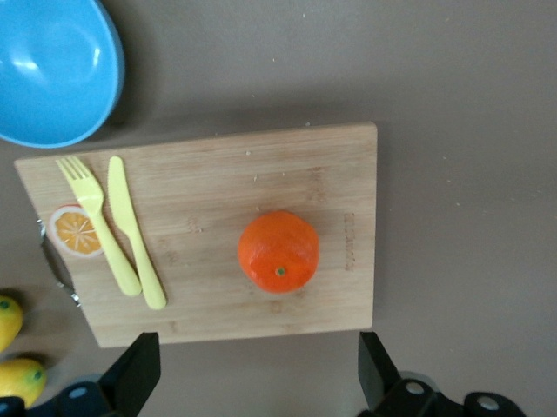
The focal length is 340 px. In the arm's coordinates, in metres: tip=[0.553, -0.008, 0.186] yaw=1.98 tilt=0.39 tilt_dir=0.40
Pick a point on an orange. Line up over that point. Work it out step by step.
Orange: pixel (279, 242)
Spot straight below the gripper: (270, 193)
Gap right in the picture ≈ 0.008 m
Gap up in the picture ≈ -0.023 m
Picture right, in the arm's axes = (cos(yaw), sin(yaw)) = (cos(1.98), sin(1.98)) = (-0.398, 0.917)
Picture up, in the arm's axes = (-sin(yaw), cos(yaw)) = (-0.917, -0.398)
Move = gap right × picture right + gap up × picture up = 0.008 × (-0.398, 0.917) + (-0.023) × (-0.917, -0.398) = (0.018, 0.016) m
New position = tip + move = (0.553, -0.008) + (0.018, 0.016) = (0.571, 0.008) m
Length of the move = √(0.018² + 0.016²) = 0.024 m
Lined up already (within 0.02 m)? 0.024 ≥ 0.02, so no
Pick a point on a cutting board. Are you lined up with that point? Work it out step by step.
Cutting board: pixel (197, 190)
Spot straight below the gripper: (270, 193)
Gap right in the picture ≈ -0.068 m
Gap up in the picture ≈ 0.004 m
Picture right, in the arm's axes = (cos(yaw), sin(yaw)) = (cos(1.98), sin(1.98)) = (-0.398, 0.917)
Picture up, in the arm's axes = (-sin(yaw), cos(yaw)) = (-0.917, -0.398)
Move = gap right × picture right + gap up × picture up = -0.068 × (-0.398, 0.917) + 0.004 × (-0.917, -0.398) = (0.023, -0.064) m
New position = tip + move = (0.553, -0.008) + (0.023, -0.064) = (0.576, -0.072) m
Length of the move = √(0.023² + (-0.064)²) = 0.068 m
Lined up (within 0.02 m)? 0.068 ≥ 0.02, so no
